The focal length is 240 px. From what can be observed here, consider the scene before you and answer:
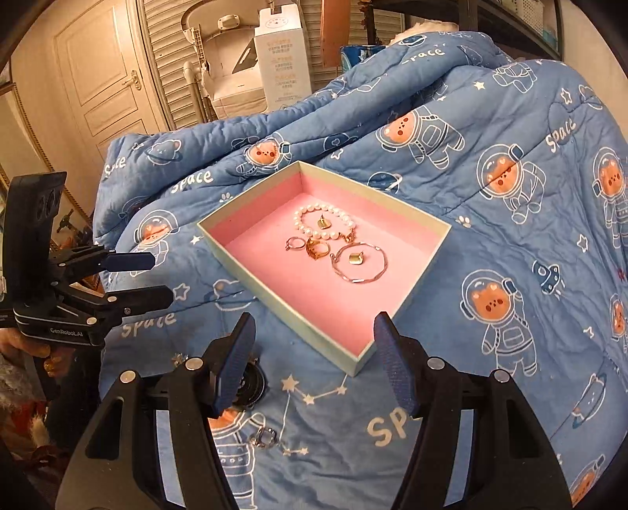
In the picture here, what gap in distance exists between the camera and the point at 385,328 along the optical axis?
0.334ft

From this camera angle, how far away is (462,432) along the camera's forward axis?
0.12m

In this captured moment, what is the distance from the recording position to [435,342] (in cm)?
17.1

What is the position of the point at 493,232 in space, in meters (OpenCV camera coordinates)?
(0.221, -0.025, 0.236)

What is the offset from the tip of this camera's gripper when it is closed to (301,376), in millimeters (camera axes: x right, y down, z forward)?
(-11, 59, 39)

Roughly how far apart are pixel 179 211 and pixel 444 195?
354mm

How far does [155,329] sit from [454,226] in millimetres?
349

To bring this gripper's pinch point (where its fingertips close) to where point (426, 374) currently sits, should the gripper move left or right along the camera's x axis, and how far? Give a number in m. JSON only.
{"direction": "right", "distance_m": 0.037}

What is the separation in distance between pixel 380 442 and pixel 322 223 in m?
0.23

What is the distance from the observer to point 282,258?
0.816 feet

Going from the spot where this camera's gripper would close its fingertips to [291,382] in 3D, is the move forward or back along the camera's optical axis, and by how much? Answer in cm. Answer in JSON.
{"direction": "forward", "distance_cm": 3.7}

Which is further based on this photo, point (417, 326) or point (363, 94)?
point (363, 94)

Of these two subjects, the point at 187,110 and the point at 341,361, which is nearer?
the point at 341,361

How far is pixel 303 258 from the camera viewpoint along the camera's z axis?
0.25 meters

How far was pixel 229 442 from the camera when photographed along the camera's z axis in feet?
0.43

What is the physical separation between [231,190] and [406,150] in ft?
0.81

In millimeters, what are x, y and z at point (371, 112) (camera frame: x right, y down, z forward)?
(80, -195, 286)

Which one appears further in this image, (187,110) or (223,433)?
(187,110)

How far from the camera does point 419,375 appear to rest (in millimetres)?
67

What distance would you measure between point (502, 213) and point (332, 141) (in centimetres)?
25.0

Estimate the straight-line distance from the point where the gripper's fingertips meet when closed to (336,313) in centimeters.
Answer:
7.9

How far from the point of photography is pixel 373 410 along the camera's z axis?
0.14 metres

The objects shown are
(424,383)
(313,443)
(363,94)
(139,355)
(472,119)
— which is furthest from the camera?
(363,94)

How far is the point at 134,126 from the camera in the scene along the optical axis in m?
1.40

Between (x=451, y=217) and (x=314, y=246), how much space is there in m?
0.17

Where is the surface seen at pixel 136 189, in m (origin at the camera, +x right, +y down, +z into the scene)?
(-0.271, -0.097, 0.288)

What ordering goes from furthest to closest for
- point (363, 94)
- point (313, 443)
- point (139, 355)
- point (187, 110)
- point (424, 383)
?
point (187, 110) → point (363, 94) → point (139, 355) → point (313, 443) → point (424, 383)
